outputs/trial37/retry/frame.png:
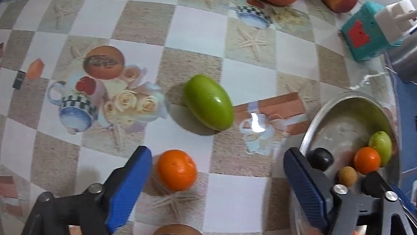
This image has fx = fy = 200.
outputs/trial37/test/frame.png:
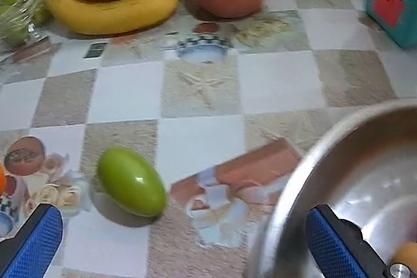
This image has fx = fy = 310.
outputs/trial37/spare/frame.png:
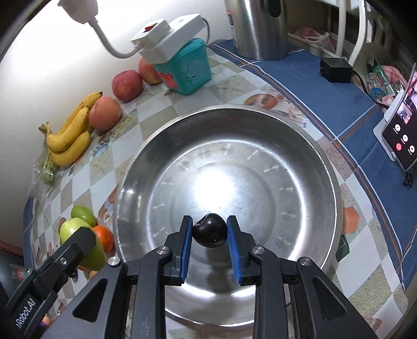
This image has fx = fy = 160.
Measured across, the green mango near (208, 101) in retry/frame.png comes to 35mm.
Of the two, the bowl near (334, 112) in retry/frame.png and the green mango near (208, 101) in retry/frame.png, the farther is the bowl.
